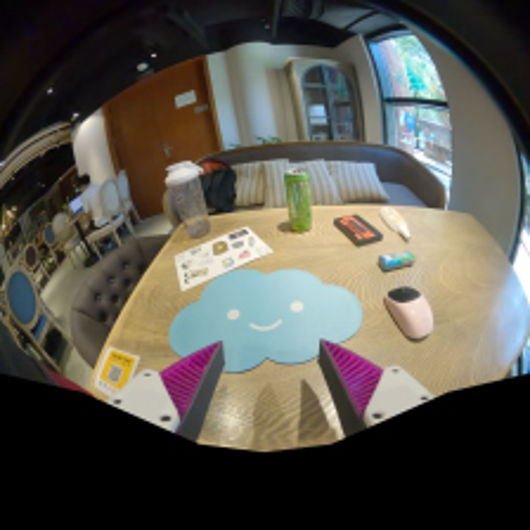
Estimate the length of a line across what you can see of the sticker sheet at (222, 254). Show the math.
Physical span ≈ 21.1 cm
Endpoints: (177, 274), (258, 239)
Span in pixels = √((258 − 177)² + (274 − 239)²) = 88 px
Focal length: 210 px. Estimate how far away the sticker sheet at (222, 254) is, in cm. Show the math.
Depth = focal length × physical span / span in pixels = 210 × 21.1 / 88 = 50.4 cm
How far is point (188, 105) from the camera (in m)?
2.160
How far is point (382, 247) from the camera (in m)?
0.416
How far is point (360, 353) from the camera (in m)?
0.245
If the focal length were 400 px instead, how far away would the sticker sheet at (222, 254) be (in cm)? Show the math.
Depth = focal length × physical span / span in pixels = 400 × 21.1 / 88 = 95.9 cm
